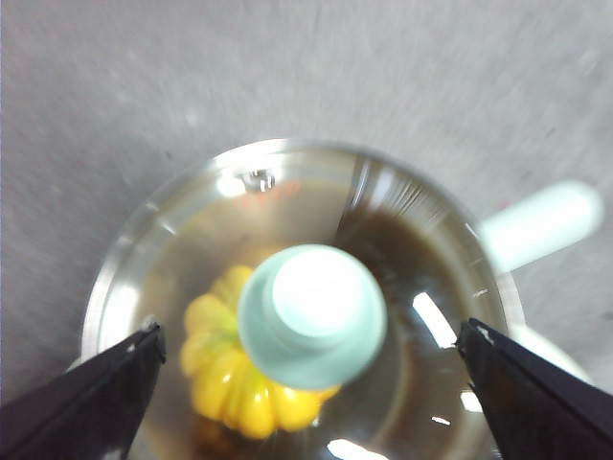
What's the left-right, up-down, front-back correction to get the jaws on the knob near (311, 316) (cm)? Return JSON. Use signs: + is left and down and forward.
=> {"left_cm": 0.2, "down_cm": -0.4, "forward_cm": 0.4}
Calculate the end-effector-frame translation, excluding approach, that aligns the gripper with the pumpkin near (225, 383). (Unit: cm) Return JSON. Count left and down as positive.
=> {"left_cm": 3.9, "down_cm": 5.8}
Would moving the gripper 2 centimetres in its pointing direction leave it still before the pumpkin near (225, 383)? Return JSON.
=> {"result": true}
